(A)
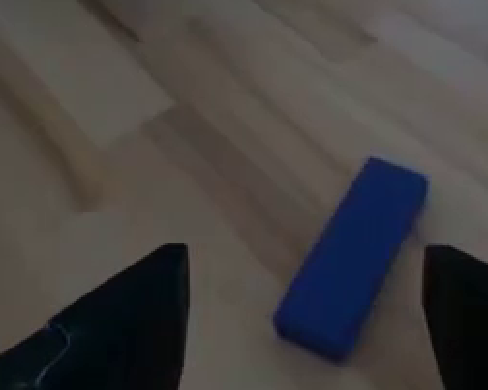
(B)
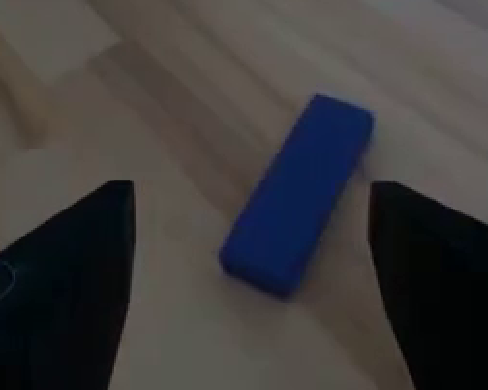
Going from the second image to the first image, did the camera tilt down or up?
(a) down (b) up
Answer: (b) up
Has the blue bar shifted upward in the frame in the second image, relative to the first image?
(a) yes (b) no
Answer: (a) yes
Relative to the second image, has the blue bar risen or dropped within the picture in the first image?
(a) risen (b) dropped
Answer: (b) dropped
